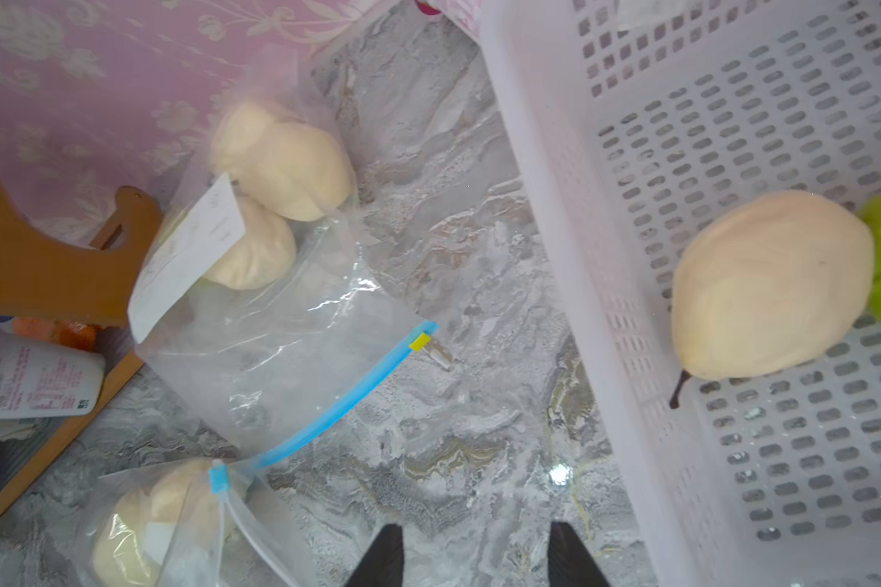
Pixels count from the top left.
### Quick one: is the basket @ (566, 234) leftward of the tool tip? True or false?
False

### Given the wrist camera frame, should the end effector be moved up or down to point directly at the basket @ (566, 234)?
Up

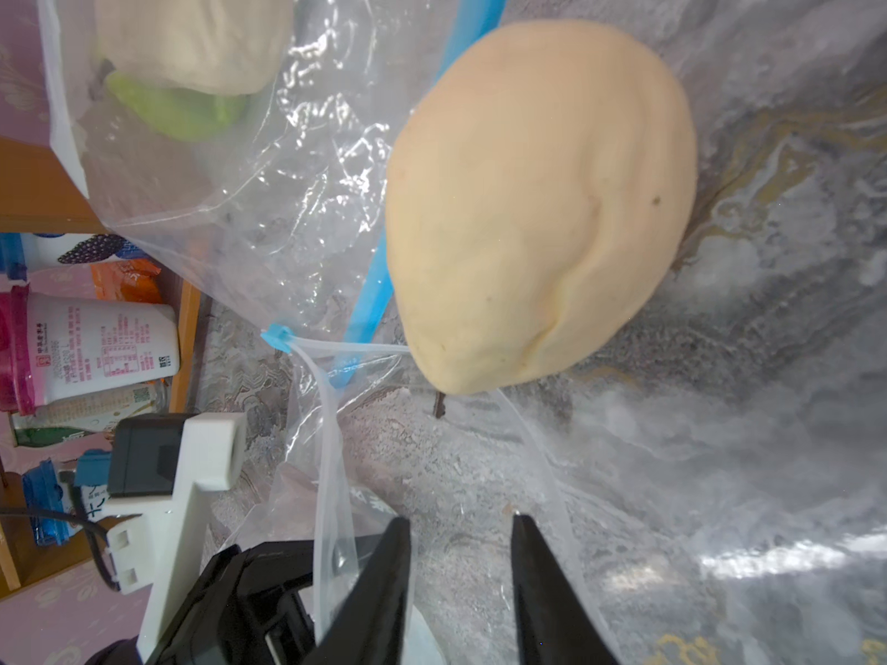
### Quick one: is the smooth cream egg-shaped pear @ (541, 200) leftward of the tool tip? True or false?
False

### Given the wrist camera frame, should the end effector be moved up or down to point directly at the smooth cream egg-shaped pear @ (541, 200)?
Up

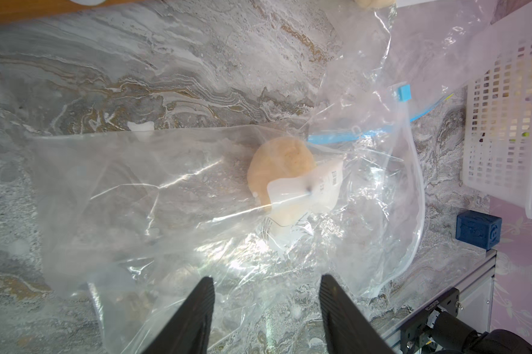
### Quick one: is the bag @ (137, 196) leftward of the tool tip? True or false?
True

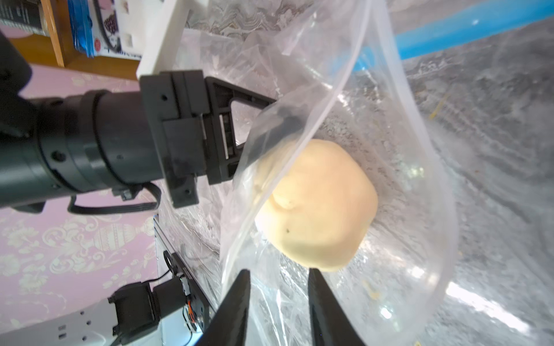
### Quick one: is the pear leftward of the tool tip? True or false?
False

